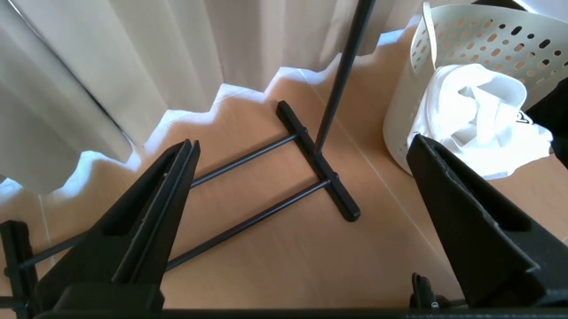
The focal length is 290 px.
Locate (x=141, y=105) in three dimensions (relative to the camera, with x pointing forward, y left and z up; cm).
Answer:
(73.8, 35.8, 13.9)

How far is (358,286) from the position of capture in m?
0.71

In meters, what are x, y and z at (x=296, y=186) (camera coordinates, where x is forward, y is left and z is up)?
(0.818, -0.042, -0.074)

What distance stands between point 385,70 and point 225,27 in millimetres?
606

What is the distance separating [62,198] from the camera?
779 millimetres

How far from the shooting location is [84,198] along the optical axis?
78.4cm

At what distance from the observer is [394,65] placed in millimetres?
1051

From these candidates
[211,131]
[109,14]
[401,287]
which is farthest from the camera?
[211,131]

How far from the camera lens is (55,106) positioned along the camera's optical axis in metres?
0.60

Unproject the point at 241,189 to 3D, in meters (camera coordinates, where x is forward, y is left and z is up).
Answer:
(0.808, 0.111, -0.080)

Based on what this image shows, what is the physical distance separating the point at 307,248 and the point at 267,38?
1.819 ft

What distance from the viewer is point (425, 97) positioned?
0.55m

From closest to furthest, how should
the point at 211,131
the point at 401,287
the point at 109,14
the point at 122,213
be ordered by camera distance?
the point at 122,213 → the point at 109,14 → the point at 401,287 → the point at 211,131

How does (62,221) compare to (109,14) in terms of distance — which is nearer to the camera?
(109,14)

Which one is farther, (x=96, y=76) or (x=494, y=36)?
(x=494, y=36)

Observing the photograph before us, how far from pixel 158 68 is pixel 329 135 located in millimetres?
511

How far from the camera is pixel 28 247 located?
2.327 ft

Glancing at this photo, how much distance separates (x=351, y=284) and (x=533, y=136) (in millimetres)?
485

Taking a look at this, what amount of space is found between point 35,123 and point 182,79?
33.6 centimetres

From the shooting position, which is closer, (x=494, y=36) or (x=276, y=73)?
(x=494, y=36)

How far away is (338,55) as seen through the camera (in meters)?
1.04

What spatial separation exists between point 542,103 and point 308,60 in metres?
0.61

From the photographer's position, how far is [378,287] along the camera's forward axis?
27.85 inches
